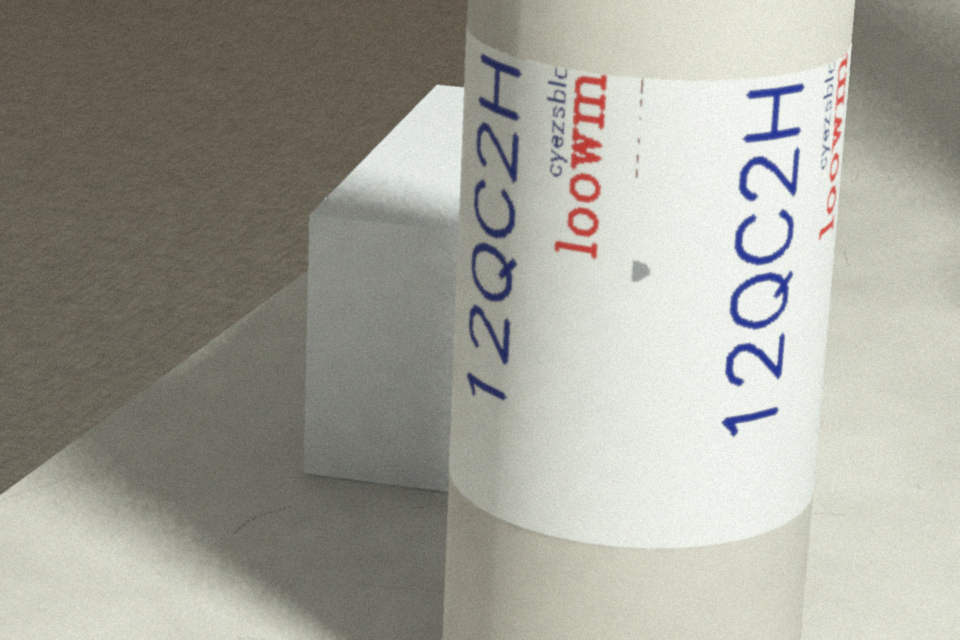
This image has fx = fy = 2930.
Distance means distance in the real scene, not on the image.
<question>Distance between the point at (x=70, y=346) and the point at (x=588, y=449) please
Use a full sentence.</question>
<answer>The actual distance between the point at (x=70, y=346) and the point at (x=588, y=449) is close to 2.082 m.</answer>
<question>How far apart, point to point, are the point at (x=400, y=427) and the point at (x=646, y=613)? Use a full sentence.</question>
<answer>Taking depth into account, the point at (x=400, y=427) and the point at (x=646, y=613) are 0.122 m apart.</answer>
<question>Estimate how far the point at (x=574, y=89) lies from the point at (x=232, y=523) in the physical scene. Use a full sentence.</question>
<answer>Taking depth into account, the point at (x=232, y=523) and the point at (x=574, y=89) are 0.155 m apart.</answer>
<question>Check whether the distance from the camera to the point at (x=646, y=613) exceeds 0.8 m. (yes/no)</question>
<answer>No</answer>
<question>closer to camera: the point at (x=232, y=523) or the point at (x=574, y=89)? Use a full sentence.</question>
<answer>Of the point at (x=232, y=523) and the point at (x=574, y=89), the camera is closer to the point at (x=574, y=89).</answer>
